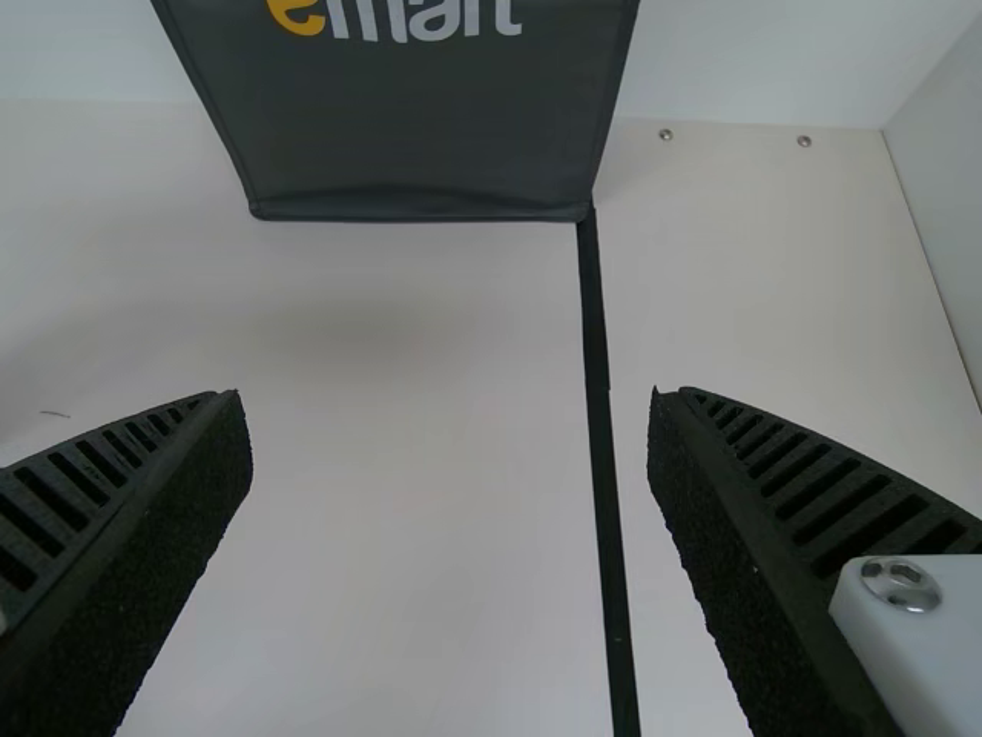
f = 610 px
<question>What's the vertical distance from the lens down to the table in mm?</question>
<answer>~430 millimetres.</answer>
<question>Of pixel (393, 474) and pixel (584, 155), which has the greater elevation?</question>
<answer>Pixel (584, 155).</answer>
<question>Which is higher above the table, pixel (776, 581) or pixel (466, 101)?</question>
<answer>Pixel (776, 581).</answer>
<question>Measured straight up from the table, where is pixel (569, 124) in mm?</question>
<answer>~110 millimetres.</answer>
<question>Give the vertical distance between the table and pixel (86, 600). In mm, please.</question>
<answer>~356 millimetres.</answer>
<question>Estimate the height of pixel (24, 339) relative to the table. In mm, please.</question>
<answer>~0 millimetres.</answer>
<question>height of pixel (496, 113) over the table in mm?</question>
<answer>~123 millimetres.</answer>
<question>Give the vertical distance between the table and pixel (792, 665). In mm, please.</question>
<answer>~359 millimetres.</answer>
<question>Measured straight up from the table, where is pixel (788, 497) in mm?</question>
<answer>~351 millimetres.</answer>
